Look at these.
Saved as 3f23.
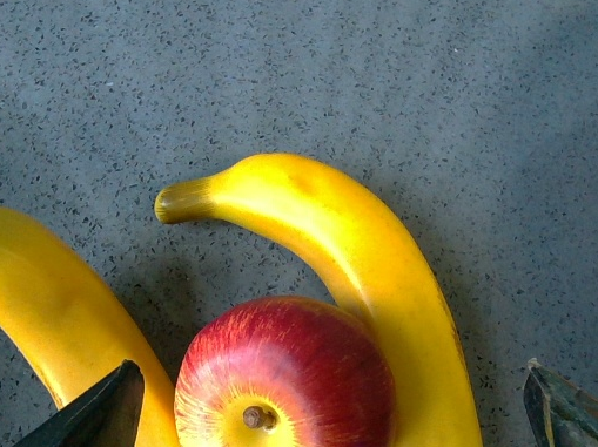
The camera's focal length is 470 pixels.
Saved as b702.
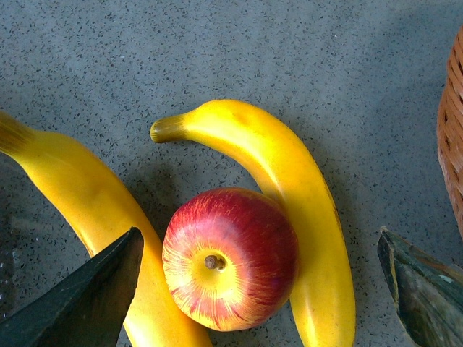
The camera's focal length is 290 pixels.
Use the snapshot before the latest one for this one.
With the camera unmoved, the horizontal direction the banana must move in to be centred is right.
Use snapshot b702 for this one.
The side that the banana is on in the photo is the left.
